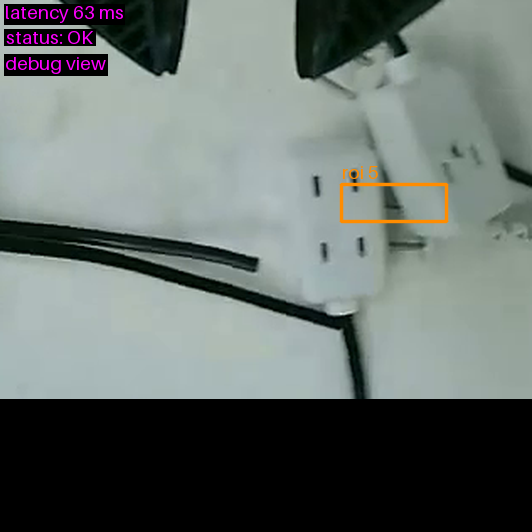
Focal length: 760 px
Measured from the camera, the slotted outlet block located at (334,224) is 0.233 m away.
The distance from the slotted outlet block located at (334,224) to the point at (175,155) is 0.055 m.
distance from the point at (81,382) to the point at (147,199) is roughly 0.066 m
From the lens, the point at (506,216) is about 0.262 m away.
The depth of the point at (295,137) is 0.246 m.
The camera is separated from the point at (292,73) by 0.241 m.
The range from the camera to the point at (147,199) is 0.245 m.
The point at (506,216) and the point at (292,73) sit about 0.089 m from each other.
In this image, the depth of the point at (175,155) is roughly 0.242 m.
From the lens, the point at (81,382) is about 0.255 m away.
